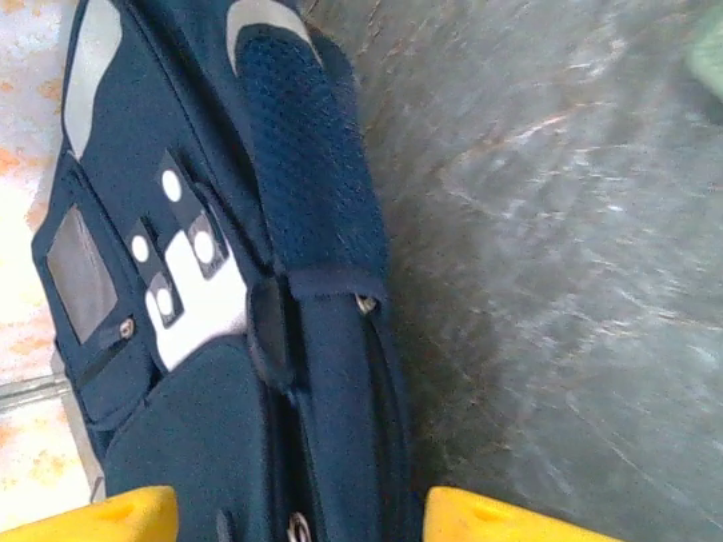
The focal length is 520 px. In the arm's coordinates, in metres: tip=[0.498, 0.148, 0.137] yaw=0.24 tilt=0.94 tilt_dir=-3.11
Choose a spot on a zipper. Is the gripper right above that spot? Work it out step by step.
Zipper: at (300, 541)
Spot straight below the gripper: (600, 367)
Gap right in the picture ≈ -0.043 m
Gap up in the picture ≈ -0.050 m
Picture right, in the arm's axes = (cos(yaw), sin(yaw)) = (cos(0.24), sin(0.24)) = (0.971, 0.238)
Picture up, in the arm's axes = (-sin(yaw), cos(yaw)) = (-0.238, 0.971)
Move = gap right * picture right + gap up * picture up = -0.043 * (0.971, 0.238) + (-0.050) * (-0.238, 0.971) = (-0.030, -0.059) m
Goal = tip + move = (0.498, 0.148) + (-0.030, -0.059) = (0.468, 0.089) m
Length of the move = sqrt((-0.030)^2 + (-0.059)^2) = 0.066 m
Lined up (within 0.02 m)? 0.066 >= 0.02, so no
